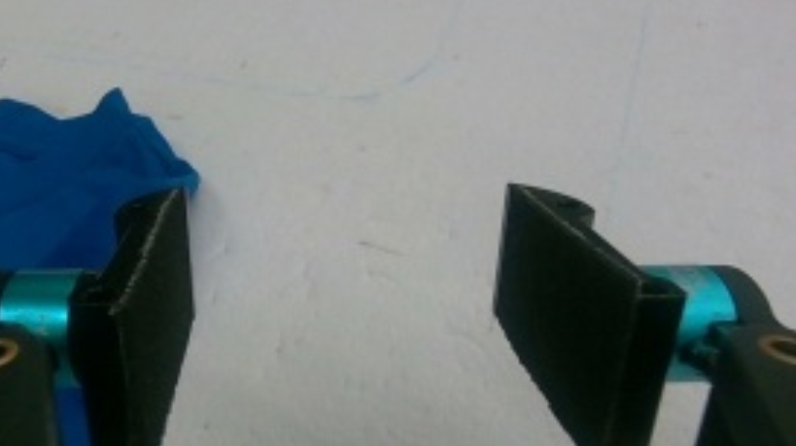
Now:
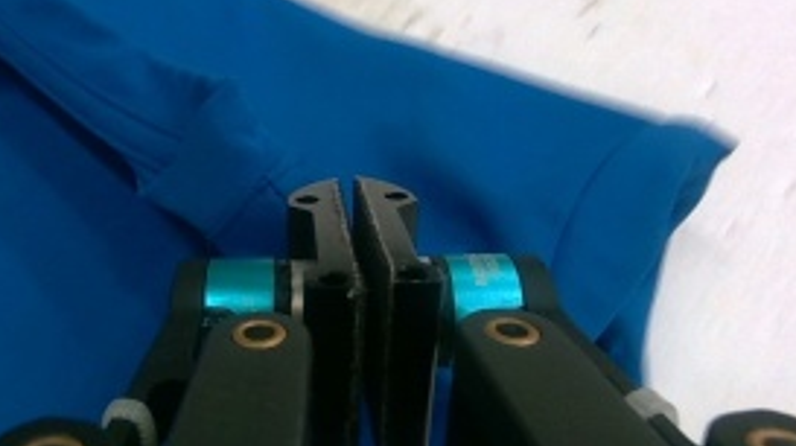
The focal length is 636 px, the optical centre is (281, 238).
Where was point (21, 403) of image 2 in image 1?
out of view
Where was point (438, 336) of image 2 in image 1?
on the gripper
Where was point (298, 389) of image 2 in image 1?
on the gripper
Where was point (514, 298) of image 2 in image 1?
on the gripper
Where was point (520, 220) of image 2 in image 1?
out of view
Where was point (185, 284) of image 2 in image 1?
on the gripper
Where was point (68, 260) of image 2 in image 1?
out of view
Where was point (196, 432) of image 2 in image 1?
on the gripper
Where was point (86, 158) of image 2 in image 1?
out of view
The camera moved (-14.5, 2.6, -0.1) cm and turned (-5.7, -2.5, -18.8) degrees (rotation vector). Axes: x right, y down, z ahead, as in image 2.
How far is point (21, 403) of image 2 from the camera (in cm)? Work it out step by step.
Same point in image 1: out of view, so can't triangulate
Depth ≈ 12.9 cm
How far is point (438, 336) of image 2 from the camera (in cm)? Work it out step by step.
Same point in image 1: it moves with the camera, so can't triangulate
Depth ≈ 8.6 cm
